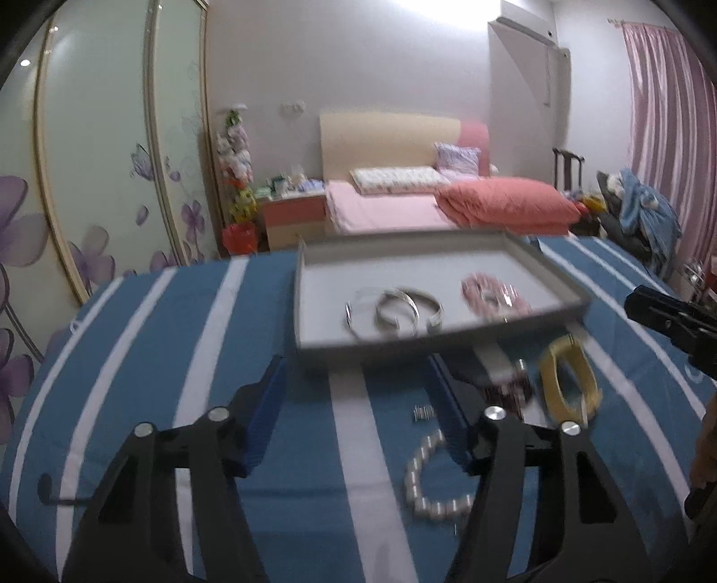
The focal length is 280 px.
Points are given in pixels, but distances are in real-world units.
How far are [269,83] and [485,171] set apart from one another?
1948mm

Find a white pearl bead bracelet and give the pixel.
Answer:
(430, 480)

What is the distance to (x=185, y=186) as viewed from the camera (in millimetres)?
1355

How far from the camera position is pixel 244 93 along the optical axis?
5.101 feet

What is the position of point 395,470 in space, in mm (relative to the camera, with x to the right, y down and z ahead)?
(24, 112, 146)

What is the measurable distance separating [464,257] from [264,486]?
367 mm

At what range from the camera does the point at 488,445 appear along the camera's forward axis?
0.06 m

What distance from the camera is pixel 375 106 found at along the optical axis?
1.80 metres

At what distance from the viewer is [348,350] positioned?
19.8cm

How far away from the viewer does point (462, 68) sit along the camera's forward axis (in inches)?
65.65

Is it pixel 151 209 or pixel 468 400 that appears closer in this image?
pixel 468 400

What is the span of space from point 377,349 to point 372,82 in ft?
7.35

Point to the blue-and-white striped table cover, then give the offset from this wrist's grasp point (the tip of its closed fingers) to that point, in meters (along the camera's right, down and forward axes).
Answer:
[148,359], offset (-0.217, 0.035, 0.087)

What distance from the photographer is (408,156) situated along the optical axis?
199.1 cm

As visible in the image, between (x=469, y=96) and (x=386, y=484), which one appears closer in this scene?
(x=386, y=484)

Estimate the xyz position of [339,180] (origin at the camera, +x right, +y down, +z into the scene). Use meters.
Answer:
(-0.142, -0.868, 2.023)

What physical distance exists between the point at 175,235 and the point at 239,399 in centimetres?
152.9

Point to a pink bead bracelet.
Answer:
[493,294]

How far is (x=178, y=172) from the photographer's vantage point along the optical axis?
1242mm

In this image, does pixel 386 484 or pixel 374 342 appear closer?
pixel 386 484
